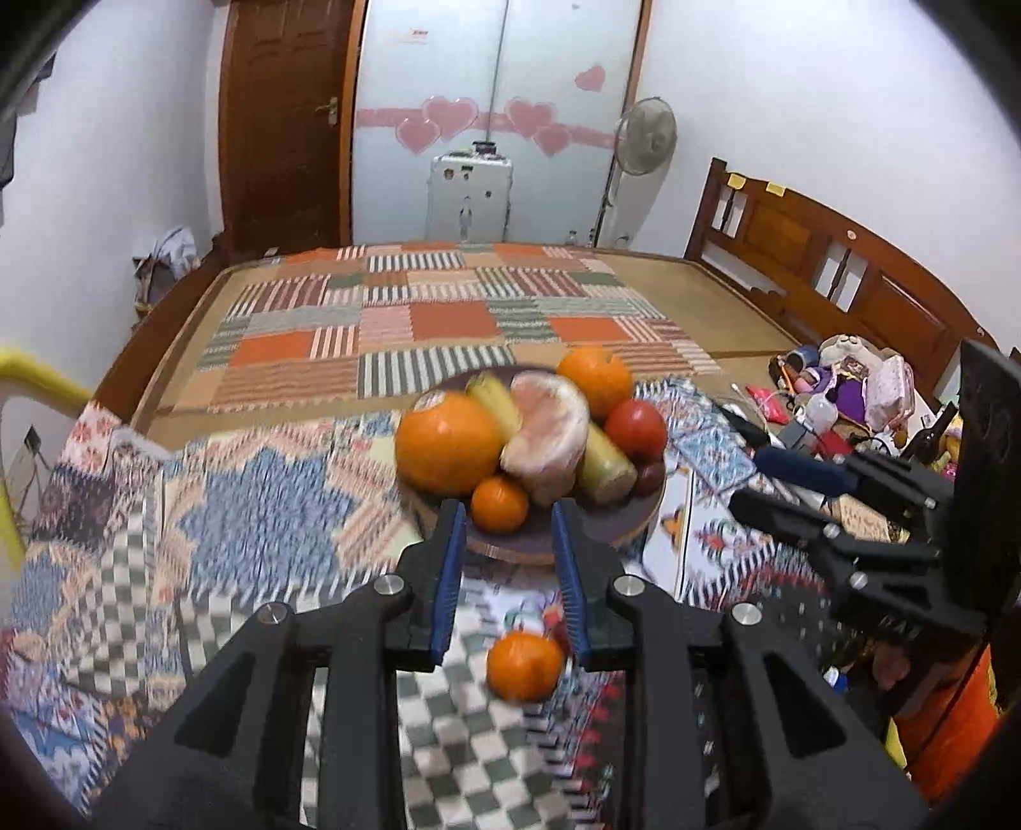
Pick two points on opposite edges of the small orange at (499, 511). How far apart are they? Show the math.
Real size ≈ 3.4 cm
Edges: (499, 475), (499, 533)
Size in pixels = 533 − 475 = 58 px
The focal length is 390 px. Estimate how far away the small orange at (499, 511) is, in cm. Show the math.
Distance from the camera = focal length × real size ÷ size in pixels = 390 × 3.4 ÷ 58 = 22.9 cm
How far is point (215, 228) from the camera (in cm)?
187.2
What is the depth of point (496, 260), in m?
1.147
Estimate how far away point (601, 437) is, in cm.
26.1
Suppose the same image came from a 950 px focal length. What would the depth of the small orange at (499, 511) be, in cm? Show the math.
Distance from the camera = focal length × real size ÷ size in pixels = 950 × 3.4 ÷ 58 = 55.7 cm
